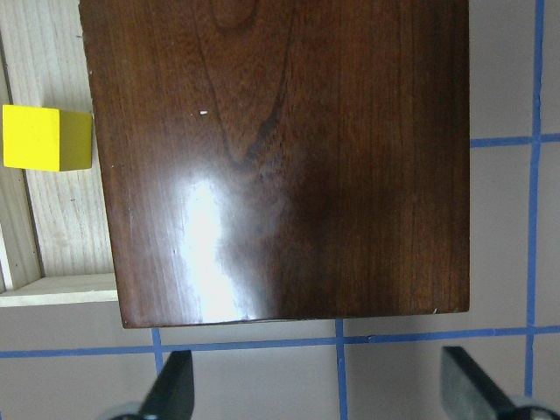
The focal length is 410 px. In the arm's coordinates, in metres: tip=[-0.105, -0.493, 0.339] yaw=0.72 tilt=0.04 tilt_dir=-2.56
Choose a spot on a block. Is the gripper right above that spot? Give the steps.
Block: at (45, 139)
Going straight down, the gripper lands at: (308, 270)
Gap right in the picture ≈ -0.210 m
Gap up in the picture ≈ 0.100 m
Picture right, in the arm's axes = (cos(yaw), sin(yaw)) = (cos(0.72), sin(0.72)) = (0.752, 0.659)
Picture up, in the arm's axes = (-sin(yaw), cos(yaw)) = (-0.659, 0.752)
Move = gap right × picture right + gap up × picture up = -0.210 × (0.752, 0.659) + 0.100 × (-0.659, 0.752) = (-0.224, -0.063) m
Goal = tip + move = (-0.105, -0.493) + (-0.224, -0.063) = (-0.329, -0.556) m
Distance to move = √((-0.224)² + (-0.063)²) = 0.233 m
Lined up (within 0.02 m)? 0.233 ≥ 0.02, so no
